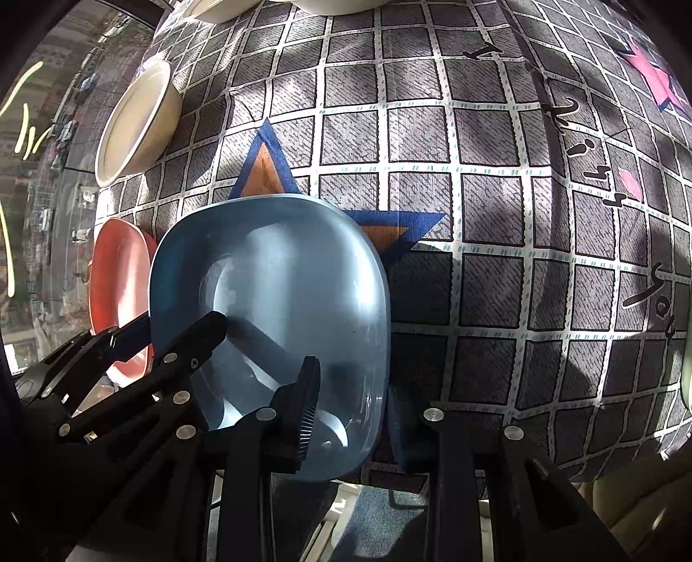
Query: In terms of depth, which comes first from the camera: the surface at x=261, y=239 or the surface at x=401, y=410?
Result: The surface at x=401, y=410.
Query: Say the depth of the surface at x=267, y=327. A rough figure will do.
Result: 14 cm.
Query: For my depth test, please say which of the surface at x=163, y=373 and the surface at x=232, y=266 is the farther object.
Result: The surface at x=232, y=266.
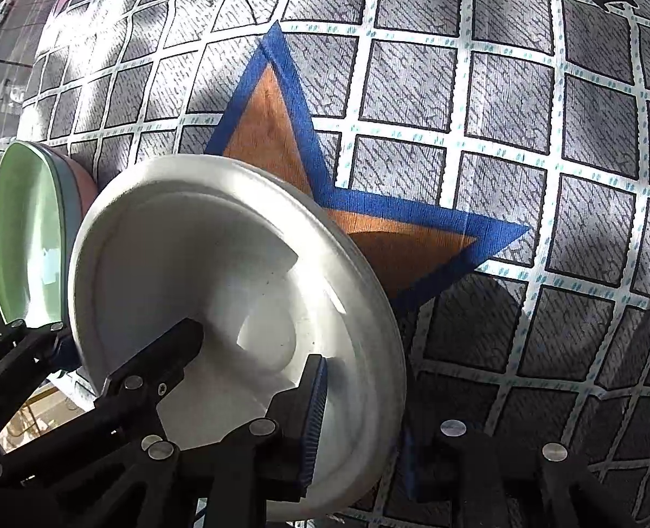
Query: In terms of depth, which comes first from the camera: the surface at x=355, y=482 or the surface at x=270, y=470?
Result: The surface at x=270, y=470.
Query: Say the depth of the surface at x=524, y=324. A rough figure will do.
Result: 16 cm.
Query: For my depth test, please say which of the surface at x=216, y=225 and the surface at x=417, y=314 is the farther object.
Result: The surface at x=417, y=314.
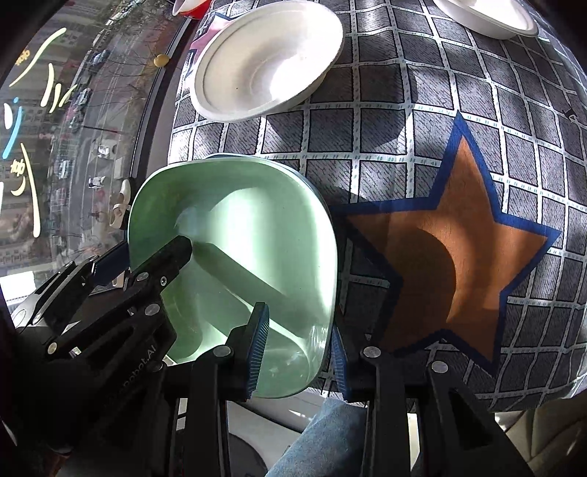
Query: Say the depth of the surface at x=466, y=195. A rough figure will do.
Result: 15 cm.
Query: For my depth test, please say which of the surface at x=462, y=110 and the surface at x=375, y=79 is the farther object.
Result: The surface at x=375, y=79.
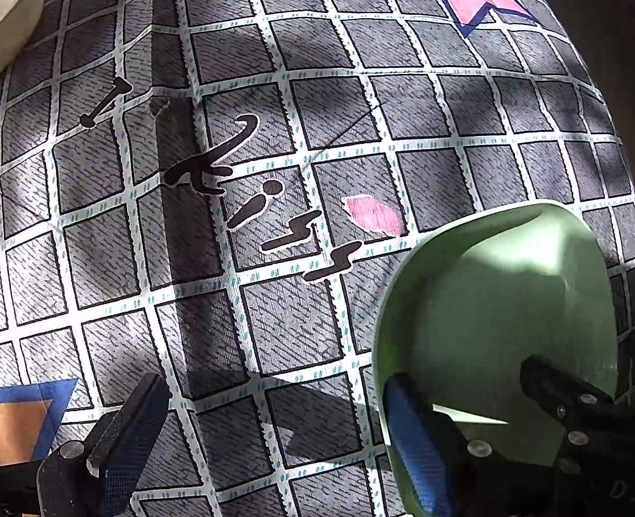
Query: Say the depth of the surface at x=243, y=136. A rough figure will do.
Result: 15 cm.
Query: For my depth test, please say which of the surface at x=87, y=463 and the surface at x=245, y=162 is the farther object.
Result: The surface at x=245, y=162.
